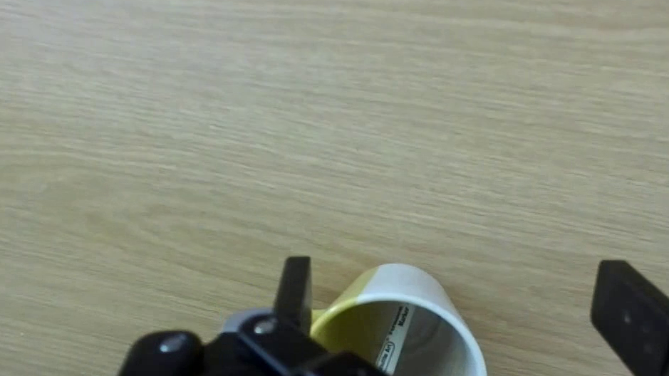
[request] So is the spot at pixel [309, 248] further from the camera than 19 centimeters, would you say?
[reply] Yes.
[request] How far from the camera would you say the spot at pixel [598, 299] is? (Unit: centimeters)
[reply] 15.2 centimeters.
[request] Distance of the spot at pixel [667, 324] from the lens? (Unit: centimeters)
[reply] 12.0 centimeters.
